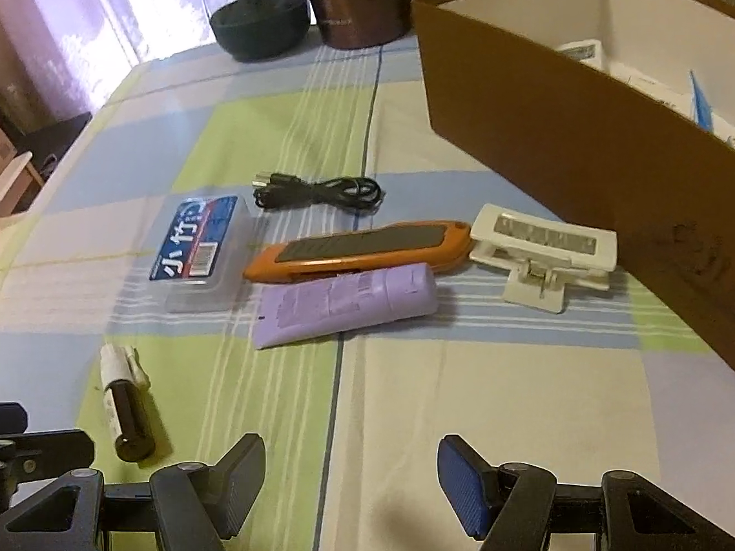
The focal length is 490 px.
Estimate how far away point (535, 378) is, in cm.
24.1
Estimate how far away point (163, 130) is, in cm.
46.7
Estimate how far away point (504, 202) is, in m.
0.313
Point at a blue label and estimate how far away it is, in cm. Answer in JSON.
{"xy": [189, 251], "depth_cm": 30.3}
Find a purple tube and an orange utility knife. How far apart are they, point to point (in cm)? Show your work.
Purple tube: pixel (354, 300), depth ≈ 26.4 cm
Orange utility knife: pixel (440, 245), depth ≈ 27.6 cm
Difference in the image plane ≈ 6.0 cm
Depth difference = 27.6 - 26.4 = 1.2 cm
Distance = √(difference in the image plane² + depth difference²) = √(6.0² + 1.2²) = 6.1 cm
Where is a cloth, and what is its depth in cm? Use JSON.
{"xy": [587, 391], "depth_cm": 22.9}
